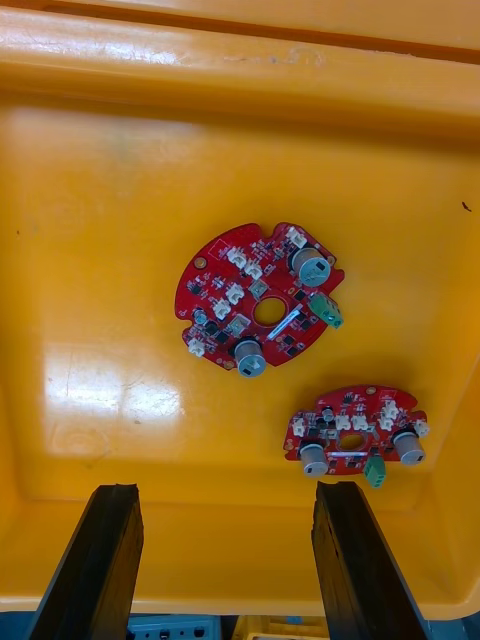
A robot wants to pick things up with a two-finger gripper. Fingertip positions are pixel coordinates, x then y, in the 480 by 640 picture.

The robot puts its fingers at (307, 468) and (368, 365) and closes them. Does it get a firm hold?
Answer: Yes

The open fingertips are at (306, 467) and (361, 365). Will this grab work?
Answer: Yes

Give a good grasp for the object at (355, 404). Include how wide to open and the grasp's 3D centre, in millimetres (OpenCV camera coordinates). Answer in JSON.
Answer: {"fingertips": [[300, 467], [366, 365]], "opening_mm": 90, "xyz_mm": [66, 72, 258]}

